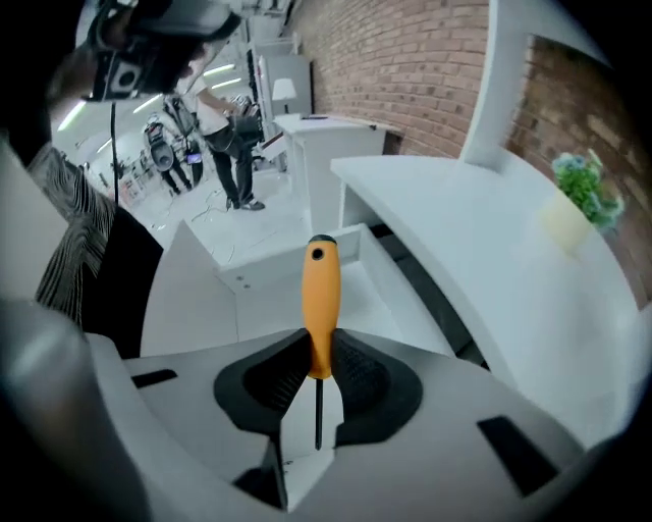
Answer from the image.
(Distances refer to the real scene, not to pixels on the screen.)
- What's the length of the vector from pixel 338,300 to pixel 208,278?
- approx. 24.0 centimetres
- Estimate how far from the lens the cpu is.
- can't see any cpu
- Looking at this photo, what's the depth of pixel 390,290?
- approx. 24.6 centimetres
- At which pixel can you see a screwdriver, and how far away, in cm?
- 320,297, 10.6 centimetres
